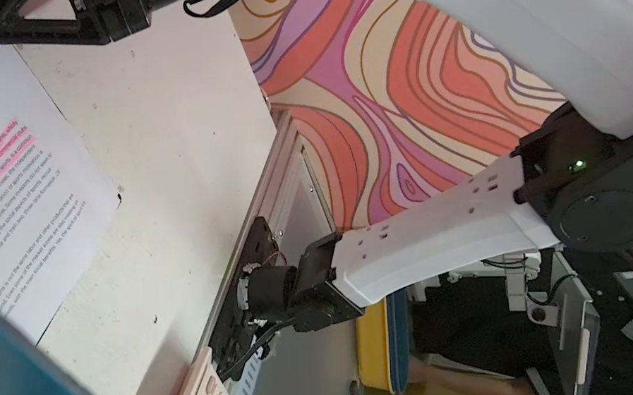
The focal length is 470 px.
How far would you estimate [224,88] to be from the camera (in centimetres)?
58.7

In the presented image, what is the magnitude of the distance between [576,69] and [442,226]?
15.0 centimetres

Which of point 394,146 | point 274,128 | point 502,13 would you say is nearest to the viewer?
point 502,13

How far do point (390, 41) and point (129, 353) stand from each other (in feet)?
1.647

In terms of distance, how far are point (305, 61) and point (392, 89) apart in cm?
12.9

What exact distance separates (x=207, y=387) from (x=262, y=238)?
223mm

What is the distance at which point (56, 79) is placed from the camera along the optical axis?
337mm

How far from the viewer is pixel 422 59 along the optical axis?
689mm

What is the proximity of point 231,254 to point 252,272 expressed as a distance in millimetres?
32

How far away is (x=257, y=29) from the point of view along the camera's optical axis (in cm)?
69.3

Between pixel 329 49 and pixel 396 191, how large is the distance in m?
0.271

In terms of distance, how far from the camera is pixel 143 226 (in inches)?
16.53

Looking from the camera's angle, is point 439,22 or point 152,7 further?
point 439,22

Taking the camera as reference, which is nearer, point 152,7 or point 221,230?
point 152,7

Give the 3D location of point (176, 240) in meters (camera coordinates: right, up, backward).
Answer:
(-0.145, -0.041, -0.466)

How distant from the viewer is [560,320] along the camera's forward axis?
950 mm

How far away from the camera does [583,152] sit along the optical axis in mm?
370

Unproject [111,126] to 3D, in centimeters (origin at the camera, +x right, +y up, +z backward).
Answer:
(-18.1, 5.9, -39.0)

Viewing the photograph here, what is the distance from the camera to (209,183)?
0.533 metres

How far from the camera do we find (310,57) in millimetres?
711

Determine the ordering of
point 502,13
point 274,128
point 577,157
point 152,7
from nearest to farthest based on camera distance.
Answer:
point 152,7
point 502,13
point 577,157
point 274,128

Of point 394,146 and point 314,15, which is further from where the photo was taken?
point 394,146

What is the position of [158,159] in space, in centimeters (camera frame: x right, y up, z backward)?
(-15.8, 3.6, -45.0)
